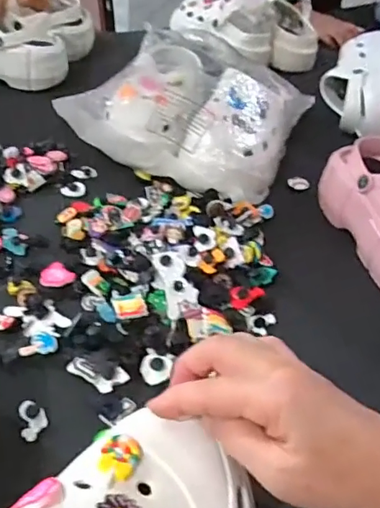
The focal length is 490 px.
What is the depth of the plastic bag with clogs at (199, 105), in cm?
68.3
